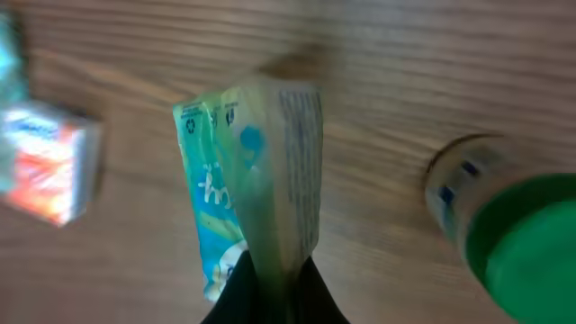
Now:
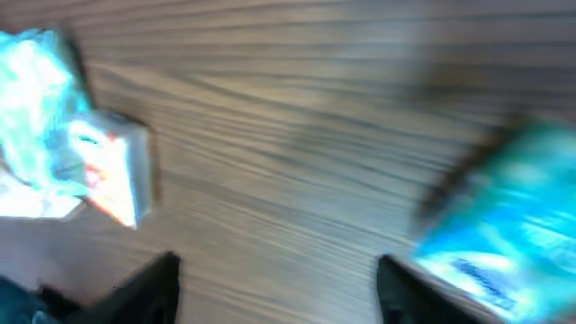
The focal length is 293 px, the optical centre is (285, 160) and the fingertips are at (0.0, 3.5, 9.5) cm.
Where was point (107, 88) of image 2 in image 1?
[56, 79]
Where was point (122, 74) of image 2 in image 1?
[78, 66]
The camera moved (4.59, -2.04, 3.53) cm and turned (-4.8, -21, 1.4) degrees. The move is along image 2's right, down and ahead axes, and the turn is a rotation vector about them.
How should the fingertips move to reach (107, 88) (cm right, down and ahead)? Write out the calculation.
Match in image 1: (56, 79)
Lens distortion: small
With the camera's turn undone = (56, 79) rotated by (4.8, 21, -1.4) degrees = (191, 73)
Shift in x = 191 - 107 = 84 px
Pixels from centre = 191 - 285 = -94 px
Depth = (focal length × move right - pixels from centre × move ahead) / shift = (293 × 4.59 - (-94) × 3.53) / 84 = (1344.87 - (-331.82)) / 84 = 1676.69 / 84 = 20.0 cm
Right of the camera = (x - centre x) × depth / focal length = (107 - 285) × 20.0 / 293 = -12.2 cm
Down from the camera = (y - centre y) × depth / focal length = (88 - 160) × 20.0 / 293 = -4.9 cm
Offset = (right, down, depth) - fingertips = (-12.2, -4.9, 20.0) - (0.0, 3.5, 9.5) = (-12.2, -8.4, 10.5) cm
Between the fingers? no
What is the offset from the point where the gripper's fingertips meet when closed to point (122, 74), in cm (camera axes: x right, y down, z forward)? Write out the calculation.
Match in image 1: (78, 66)
Lens distortion: small
With the camera's turn undone = (78, 66) rotated by (4.8, 21, -1.4) degrees = (205, 59)
Shift in x = 205 - 122 = 83 px
Pixels from centre = 205 - 285 = -80 px
Depth = (focal length × move right - pixels from centre × move ahead) / shift = (293 × 4.59 - (-80) × 3.53) / 83 = (1344.87 - (-282.4)) / 83 = 1627.27 / 83 = 19.6 cm
Right of the camera = (x - centre x) × depth / focal length = (122 - 285) × 19.6 / 293 = -10.9 cm
Down from the camera = (y - centre y) × depth / focal length = (74 - 160) × 19.6 / 293 = -5.8 cm
Offset = (right, down, depth) - fingertips = (-10.9, -5.8, 19.6) - (0.0, 3.5, 9.5) = (-10.9, -9.3, 10.1) cm
Between the fingers? no
